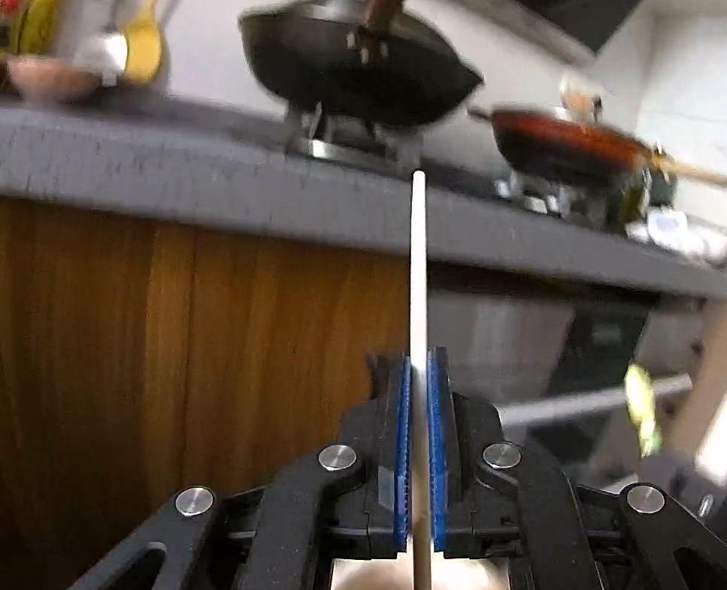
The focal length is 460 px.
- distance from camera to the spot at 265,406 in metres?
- Roughly 0.362 m from the viewpoint.
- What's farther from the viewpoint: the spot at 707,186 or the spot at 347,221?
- I think the spot at 707,186.
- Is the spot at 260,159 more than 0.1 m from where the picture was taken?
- yes
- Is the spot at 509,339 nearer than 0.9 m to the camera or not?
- yes
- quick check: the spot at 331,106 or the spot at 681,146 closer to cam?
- The closer one is the spot at 331,106.
